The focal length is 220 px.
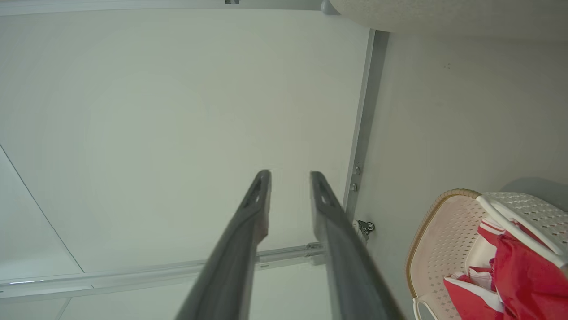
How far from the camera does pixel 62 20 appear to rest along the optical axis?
50.4 centimetres

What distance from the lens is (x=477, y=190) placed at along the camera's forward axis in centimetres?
43.0

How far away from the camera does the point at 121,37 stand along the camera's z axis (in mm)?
548

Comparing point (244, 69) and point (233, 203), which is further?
point (233, 203)

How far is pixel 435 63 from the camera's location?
50.9 centimetres

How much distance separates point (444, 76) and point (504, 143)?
0.650ft

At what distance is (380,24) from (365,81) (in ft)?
1.361

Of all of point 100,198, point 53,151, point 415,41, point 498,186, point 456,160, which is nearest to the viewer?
point 498,186

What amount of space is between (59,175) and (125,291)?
485 millimetres

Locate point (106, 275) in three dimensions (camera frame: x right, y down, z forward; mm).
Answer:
(-737, 481, 885)

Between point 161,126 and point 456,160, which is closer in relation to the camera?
point 456,160

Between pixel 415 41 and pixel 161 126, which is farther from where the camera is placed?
pixel 161 126

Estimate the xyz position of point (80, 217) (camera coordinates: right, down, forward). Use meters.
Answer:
(-0.743, 0.210, 0.774)

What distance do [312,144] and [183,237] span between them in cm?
64.0

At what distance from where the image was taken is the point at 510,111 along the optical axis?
360 millimetres

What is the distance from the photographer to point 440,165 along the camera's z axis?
518mm

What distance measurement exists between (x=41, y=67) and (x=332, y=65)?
2.622ft

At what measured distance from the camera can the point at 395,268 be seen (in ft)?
2.355

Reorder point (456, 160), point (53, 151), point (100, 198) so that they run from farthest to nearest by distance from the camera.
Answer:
point (100, 198)
point (53, 151)
point (456, 160)

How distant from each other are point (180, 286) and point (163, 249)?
171 mm

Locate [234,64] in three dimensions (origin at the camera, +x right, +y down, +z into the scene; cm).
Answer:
(-14.0, -27.1, 62.1)

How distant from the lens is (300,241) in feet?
3.273

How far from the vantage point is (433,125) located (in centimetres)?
52.8
